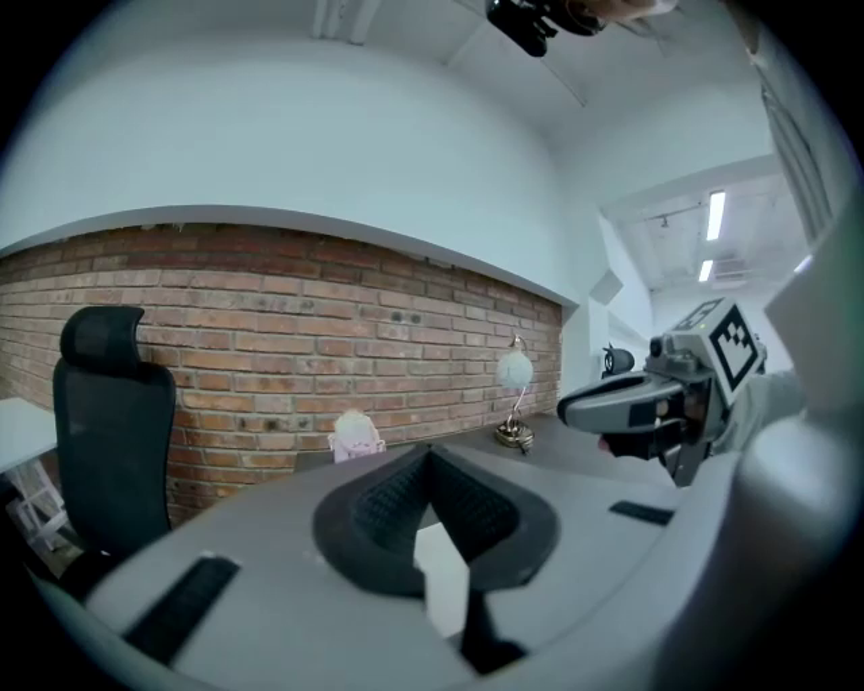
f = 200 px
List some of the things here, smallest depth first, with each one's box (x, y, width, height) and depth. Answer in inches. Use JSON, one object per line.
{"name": "pink plush toy", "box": [328, 410, 58, 53], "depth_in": 16.8}
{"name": "gold table lamp", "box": [494, 335, 41, 118], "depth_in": 25.7}

